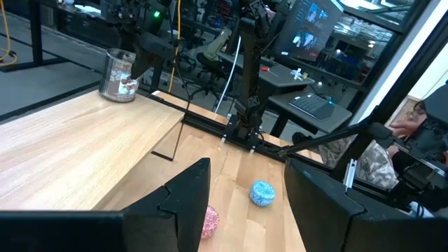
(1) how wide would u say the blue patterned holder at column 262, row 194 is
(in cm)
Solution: about 6.1cm
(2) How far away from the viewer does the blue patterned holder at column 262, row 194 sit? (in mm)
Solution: about 558mm
